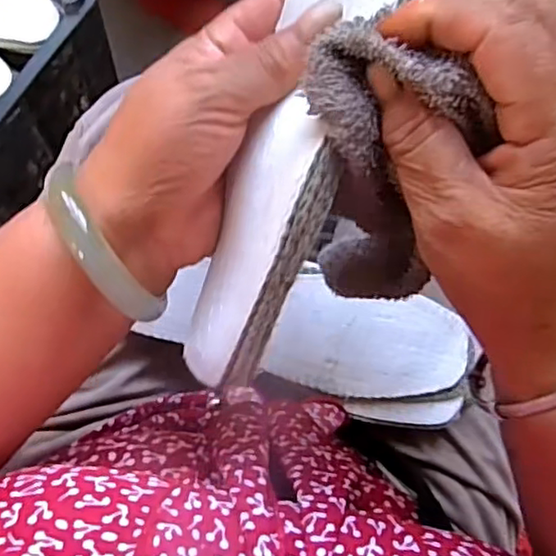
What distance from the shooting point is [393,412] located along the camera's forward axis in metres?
0.396

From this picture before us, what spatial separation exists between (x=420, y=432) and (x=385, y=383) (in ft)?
0.149

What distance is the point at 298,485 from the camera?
277 millimetres

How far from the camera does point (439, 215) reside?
8.11 inches

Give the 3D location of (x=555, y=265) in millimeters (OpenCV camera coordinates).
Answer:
(83, -4, 203)

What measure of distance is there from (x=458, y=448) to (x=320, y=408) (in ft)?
0.343

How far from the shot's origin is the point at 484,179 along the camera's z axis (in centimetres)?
20.3

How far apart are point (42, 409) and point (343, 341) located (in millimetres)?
185

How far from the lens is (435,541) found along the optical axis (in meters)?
0.268

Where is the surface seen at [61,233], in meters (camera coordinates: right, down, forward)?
(-0.085, -0.017, 0.244)

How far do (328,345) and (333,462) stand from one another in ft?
0.324

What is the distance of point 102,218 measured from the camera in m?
0.242

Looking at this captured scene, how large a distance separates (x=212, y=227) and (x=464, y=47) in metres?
0.121

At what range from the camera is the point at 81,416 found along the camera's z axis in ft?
1.236

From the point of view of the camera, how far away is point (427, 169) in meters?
0.205

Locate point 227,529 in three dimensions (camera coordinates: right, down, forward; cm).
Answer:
(-2.0, 9.5, 24.1)

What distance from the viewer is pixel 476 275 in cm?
20.8
